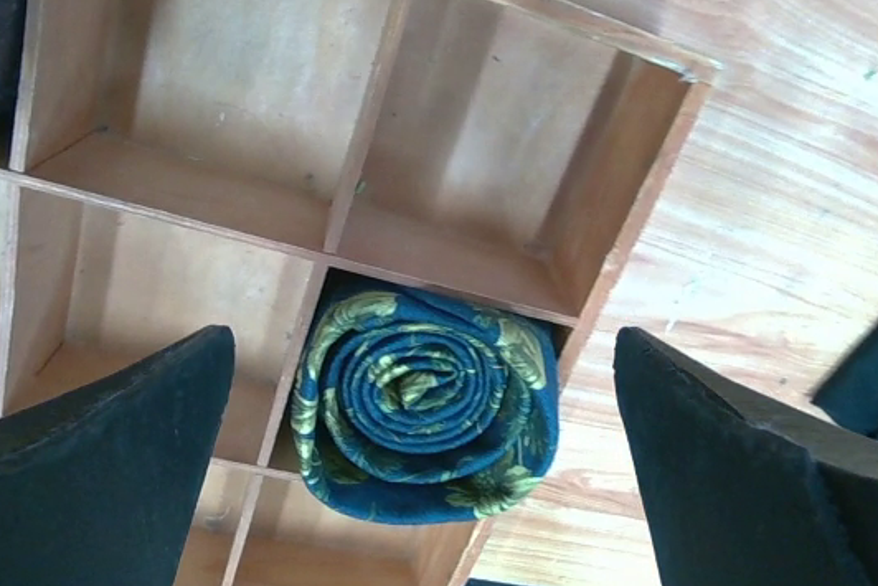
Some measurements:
How far into the scene is the rolled blue-gold fabric at <429, 406>, counting from the camera? Roughly is fine.
Answer:
0.22 meters
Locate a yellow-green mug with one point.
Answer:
I'd need a view that shows the yellow-green mug, and this one doesn't.
